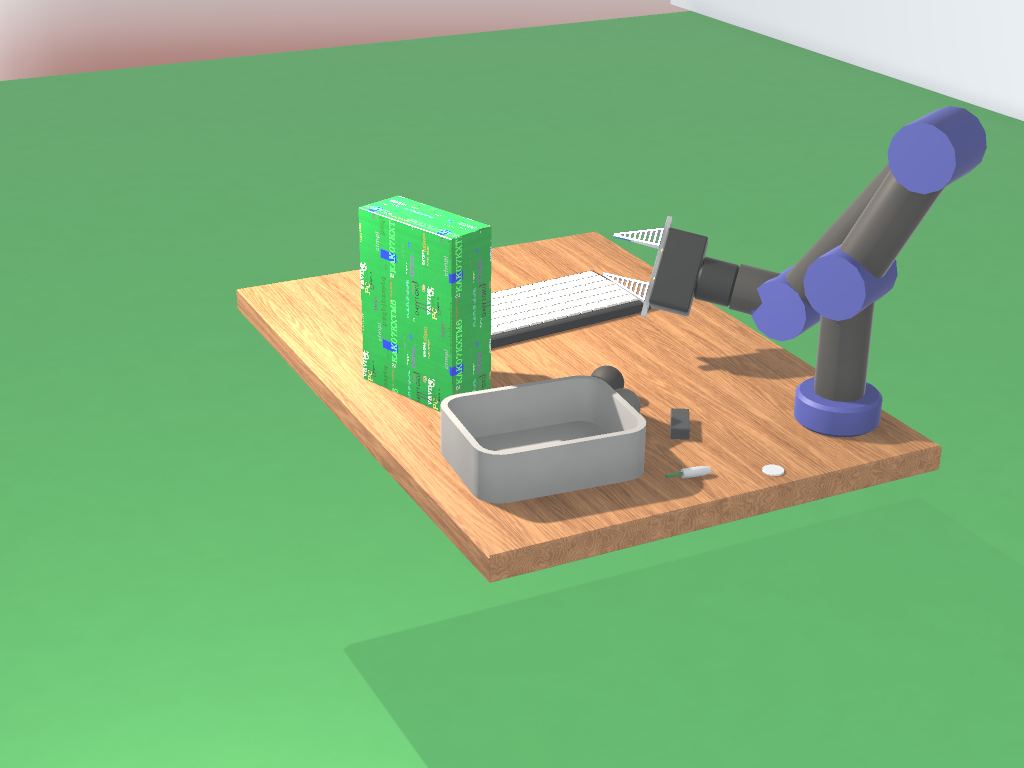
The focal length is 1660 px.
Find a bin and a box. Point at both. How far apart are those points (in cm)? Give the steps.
Bin: pixel (541, 425), depth ≈ 181.4 cm
Box: pixel (425, 300), depth ≈ 181.2 cm
Gap in the image plane ≈ 18.6 cm
Depth gap = 181.4 - 181.2 = 0.2 cm
Straight-line distance = sqrt(gap in the image plane^2 + depth gap^2) = sqrt(18.6^2 + 0.2^2) = 18.6 cm
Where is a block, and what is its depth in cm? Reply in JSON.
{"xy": [679, 423], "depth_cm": 180.1}
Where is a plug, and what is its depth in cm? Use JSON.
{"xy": [691, 472], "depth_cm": 171.1}
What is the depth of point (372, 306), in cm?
188.0
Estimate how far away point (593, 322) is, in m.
2.086
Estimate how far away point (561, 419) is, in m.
1.821
